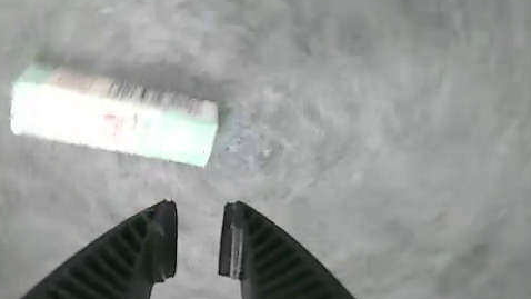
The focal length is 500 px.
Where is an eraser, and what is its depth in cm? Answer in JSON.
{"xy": [112, 116], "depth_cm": 14.5}
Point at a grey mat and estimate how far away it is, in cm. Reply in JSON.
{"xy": [383, 36], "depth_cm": 14.8}
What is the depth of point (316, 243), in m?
0.185
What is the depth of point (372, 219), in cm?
18.0
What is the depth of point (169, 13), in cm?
14.4
